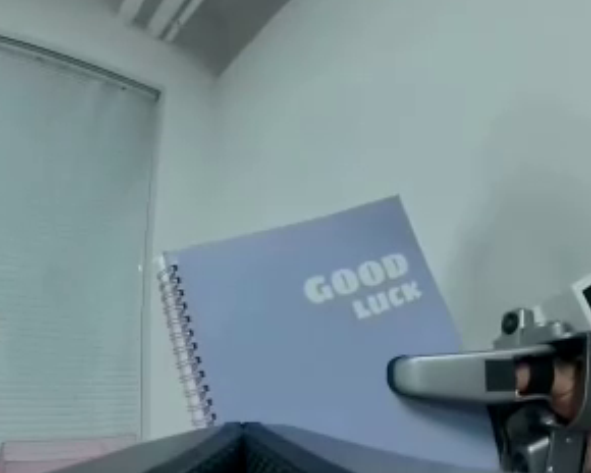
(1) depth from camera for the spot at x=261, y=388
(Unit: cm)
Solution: 13.5
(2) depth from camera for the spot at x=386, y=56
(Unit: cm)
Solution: 85.5
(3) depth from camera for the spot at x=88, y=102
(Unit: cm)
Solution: 95.4
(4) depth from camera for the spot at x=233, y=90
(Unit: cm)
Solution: 137.7
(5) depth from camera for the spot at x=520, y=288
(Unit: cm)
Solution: 52.8
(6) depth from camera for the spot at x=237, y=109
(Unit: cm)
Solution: 131.7
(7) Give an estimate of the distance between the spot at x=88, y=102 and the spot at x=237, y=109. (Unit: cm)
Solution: 61.9
